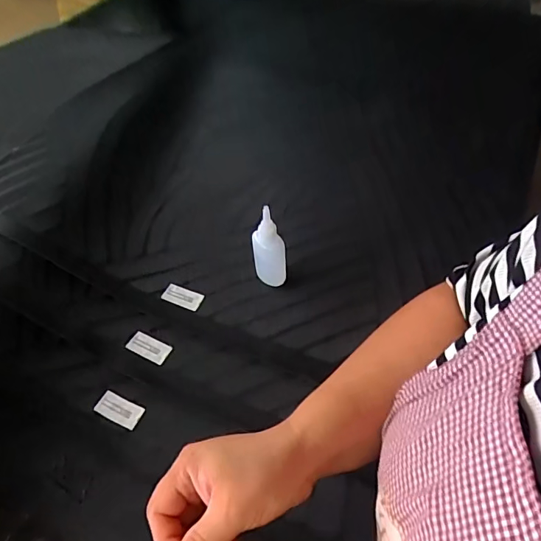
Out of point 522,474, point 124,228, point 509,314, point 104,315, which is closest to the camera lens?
point 522,474

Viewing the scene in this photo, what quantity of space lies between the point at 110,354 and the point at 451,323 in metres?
0.382

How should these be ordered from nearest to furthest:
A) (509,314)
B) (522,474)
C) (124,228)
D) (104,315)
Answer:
1. (522,474)
2. (509,314)
3. (104,315)
4. (124,228)

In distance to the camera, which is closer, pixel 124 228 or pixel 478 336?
pixel 478 336

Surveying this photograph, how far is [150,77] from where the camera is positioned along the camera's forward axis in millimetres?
966

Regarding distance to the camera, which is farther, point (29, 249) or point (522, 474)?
point (29, 249)

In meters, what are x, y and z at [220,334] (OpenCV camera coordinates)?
(-0.062, 0.079, 0.543)

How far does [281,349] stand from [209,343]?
87mm

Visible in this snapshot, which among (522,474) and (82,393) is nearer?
(522,474)

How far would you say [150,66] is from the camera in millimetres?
985

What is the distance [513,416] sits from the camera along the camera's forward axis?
0.684 feet

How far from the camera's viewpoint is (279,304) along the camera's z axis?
1.877 feet

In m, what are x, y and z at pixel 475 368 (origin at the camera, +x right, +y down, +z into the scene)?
(0.119, 0.057, 0.257)

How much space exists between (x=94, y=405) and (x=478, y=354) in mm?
408

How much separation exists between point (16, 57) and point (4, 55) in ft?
0.100

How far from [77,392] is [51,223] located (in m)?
0.246

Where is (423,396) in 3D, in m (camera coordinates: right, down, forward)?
(0.100, 0.083, 0.289)

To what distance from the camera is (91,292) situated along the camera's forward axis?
1.872 feet

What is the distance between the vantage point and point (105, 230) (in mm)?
623

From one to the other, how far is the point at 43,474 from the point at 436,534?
1.285 ft

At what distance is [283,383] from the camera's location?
50.4 centimetres

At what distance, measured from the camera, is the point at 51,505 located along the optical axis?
44.1cm

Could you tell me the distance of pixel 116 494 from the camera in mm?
453
